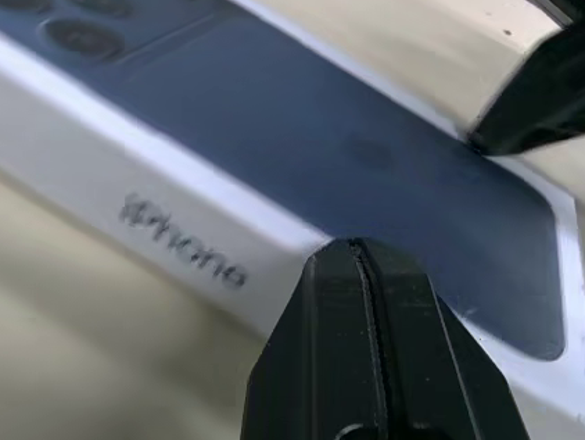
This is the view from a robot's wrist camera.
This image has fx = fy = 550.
I'm wondering how far the spot at pixel 88,343 is from the spot at pixel 368,72.
[A] 44 millimetres
[B] 122 millimetres
[C] 73 millimetres
[B] 122 millimetres
Give an estimate of the distance between the spot at pixel 14,310 and the spot at pixel 79,189.
26 millimetres
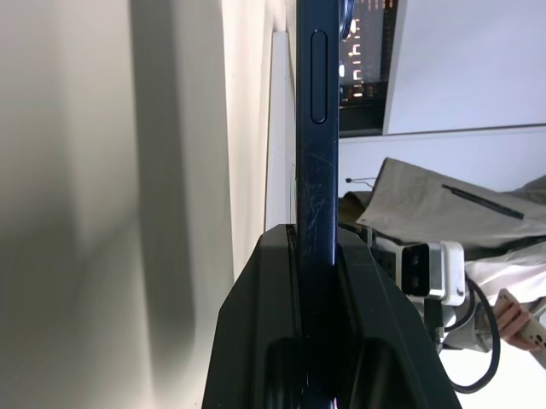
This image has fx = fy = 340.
I'm wondering how far the spot at pixel 45,281 is from the phone located at 316,171.
[A] 32 millimetres
[B] 60 millimetres
[B] 60 millimetres
Give an estimate of the distance between the spot at pixel 14,132 and the spot at pixel 322,390.
[A] 24 millimetres
[B] 148 millimetres
[C] 80 millimetres
[D] 43 millimetres
[C] 80 millimetres
